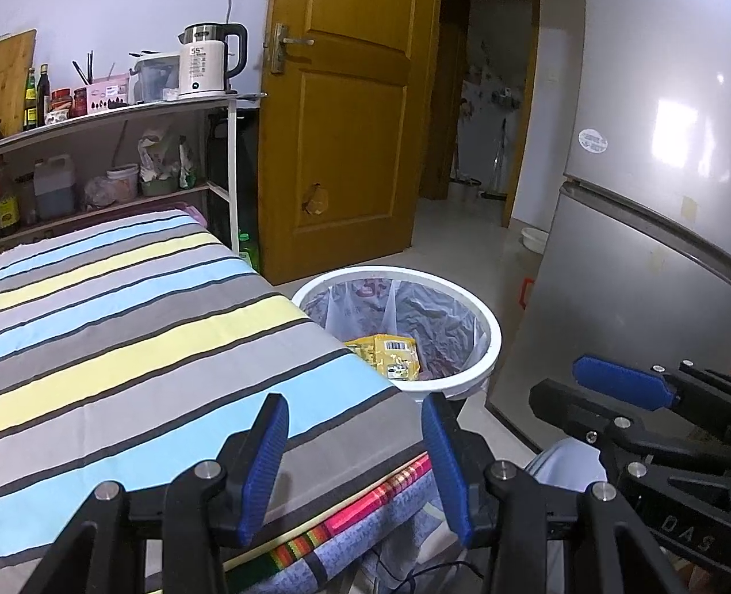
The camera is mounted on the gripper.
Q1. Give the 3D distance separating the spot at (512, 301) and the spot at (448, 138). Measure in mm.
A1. 1867

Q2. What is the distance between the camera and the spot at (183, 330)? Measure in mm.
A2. 261

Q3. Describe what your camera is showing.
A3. Your open gripper is in front of a table covered with striped cloth, with a lined white bin, a wooden door, a silver fridge and cluttered shelves beyond it.

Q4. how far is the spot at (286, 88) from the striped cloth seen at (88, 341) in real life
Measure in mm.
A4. 1067

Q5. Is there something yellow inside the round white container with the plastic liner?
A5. Yes, a yellow packet

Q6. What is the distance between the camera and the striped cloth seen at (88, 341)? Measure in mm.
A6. 231

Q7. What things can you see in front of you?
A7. Table, bin, door, fridge, shelves, kettle, bottles

